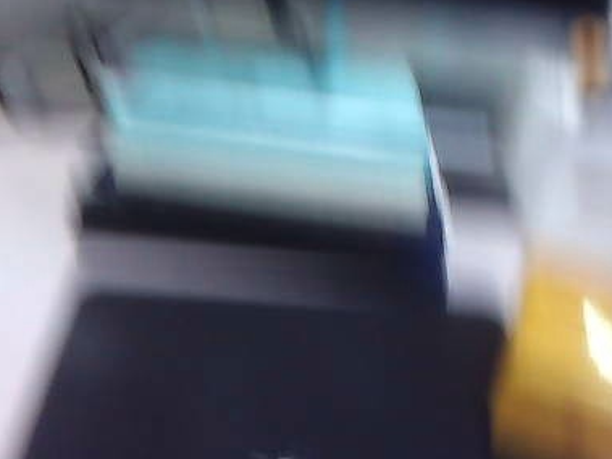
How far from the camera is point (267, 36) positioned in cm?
75.5

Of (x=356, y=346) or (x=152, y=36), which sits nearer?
(x=356, y=346)

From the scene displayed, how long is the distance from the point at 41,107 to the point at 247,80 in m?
0.249

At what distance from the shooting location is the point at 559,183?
64.4 centimetres

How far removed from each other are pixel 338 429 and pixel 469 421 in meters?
0.085

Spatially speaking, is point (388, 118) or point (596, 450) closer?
point (596, 450)

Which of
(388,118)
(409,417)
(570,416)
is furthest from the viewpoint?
(388,118)

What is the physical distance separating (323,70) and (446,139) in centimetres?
18.3

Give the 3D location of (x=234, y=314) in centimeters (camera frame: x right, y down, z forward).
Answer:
(-5.1, 6.1, 53.7)

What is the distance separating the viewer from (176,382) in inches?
18.47

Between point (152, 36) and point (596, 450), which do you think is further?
point (152, 36)

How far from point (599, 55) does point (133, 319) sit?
43.8 cm

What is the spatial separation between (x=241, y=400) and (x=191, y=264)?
0.157 metres

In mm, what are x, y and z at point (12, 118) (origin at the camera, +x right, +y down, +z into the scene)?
(-317, -121, 808)

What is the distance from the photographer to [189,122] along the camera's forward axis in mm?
587

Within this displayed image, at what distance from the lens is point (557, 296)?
1.618ft

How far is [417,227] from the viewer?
0.598m

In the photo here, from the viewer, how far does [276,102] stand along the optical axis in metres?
0.662

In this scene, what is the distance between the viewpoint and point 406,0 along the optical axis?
59.4 centimetres

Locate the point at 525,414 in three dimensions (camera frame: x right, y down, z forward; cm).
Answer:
(12.5, 10.5, 42.1)

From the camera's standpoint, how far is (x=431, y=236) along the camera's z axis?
583mm

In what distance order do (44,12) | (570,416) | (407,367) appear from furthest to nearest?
(44,12) > (407,367) > (570,416)

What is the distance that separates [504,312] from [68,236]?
0.358 metres
